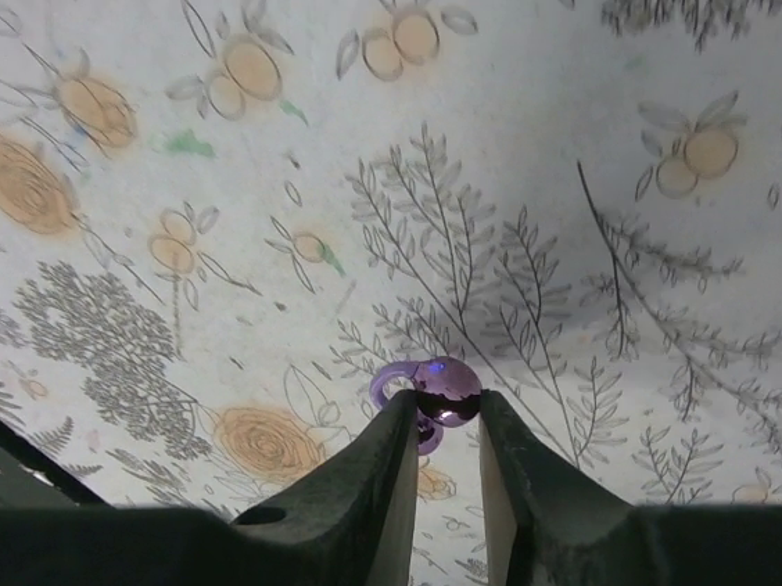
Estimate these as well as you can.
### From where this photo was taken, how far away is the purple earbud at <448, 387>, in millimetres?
152 millimeters

